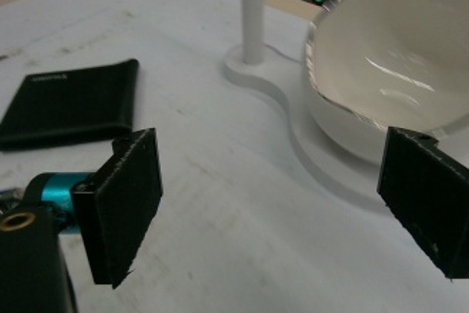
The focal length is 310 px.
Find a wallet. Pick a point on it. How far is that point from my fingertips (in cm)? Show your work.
Where the fingertips would meet: pixel (270, 181), depth ~ 11.2 cm
Wallet: pixel (71, 107), depth ~ 26.8 cm
Forward = object depth - fingertip depth = 26.8 - 11.2 = 15.6 cm
Right of the fingertips ~ -16.0 cm
Down from the fingertips ~ -5.5 cm
Total distance = sqrt(forward**2 + right**2 + down**2) = sqrt(15.6**2 + (-16.0)**2 + (-5.5)**2) = 23.0 cm
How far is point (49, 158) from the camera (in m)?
0.253
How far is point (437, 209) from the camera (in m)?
0.083
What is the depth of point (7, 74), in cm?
33.1
